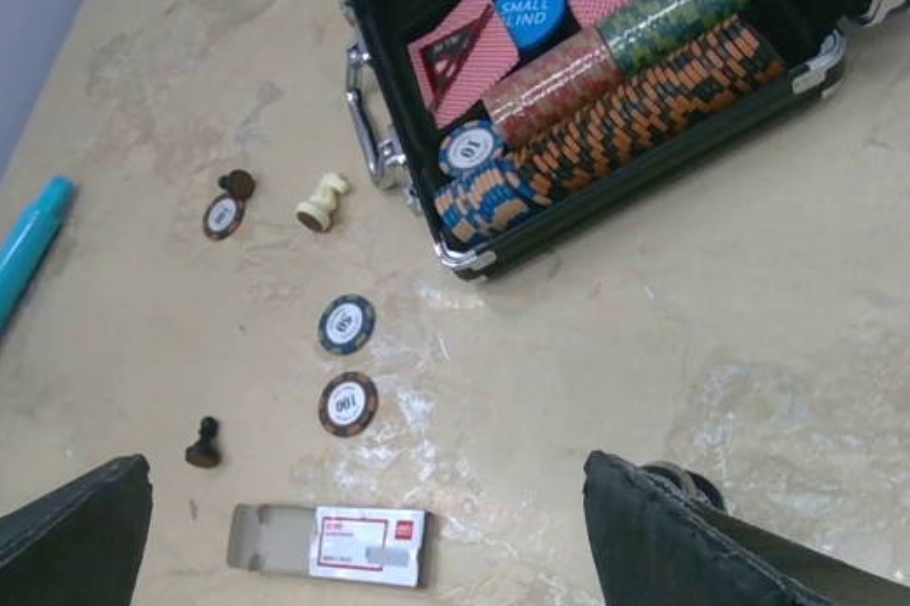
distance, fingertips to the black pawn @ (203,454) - 34.9 centimeters
